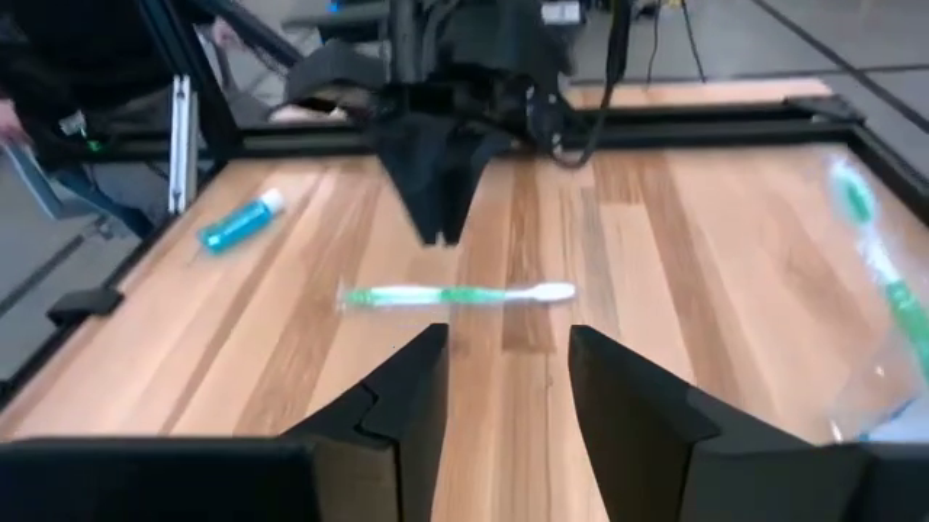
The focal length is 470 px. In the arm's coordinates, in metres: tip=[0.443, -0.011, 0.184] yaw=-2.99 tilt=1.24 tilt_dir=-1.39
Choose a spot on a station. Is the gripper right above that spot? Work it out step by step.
Station: at (508, 379)
Where the gripper would land: below the image
Gap right in the image ≈ 0.004 m
Gap up in the image ≈ 0.130 m
Image right, in the arm's axes = (cos(yaw), sin(yaw)) = (cos(-2.99), sin(-2.99)) = (-0.989, -0.151)
Image up, in the arm's axes = (-sin(yaw), cos(yaw)) = (0.151, -0.989)
Move = gap right * image right + gap up * image up = 0.004 * (-0.989, -0.151) + 0.130 * (0.151, -0.989) = (0.016, -0.129) m
Goal = tip + move = (0.443, -0.011) + (0.016, -0.129) = (0.459, -0.140) m
Length of the move = sqrt(0.016^2 + (-0.129)^2) = 0.130 m
Lined up (within 0.02 m)? 0.130 >= 0.02, so no
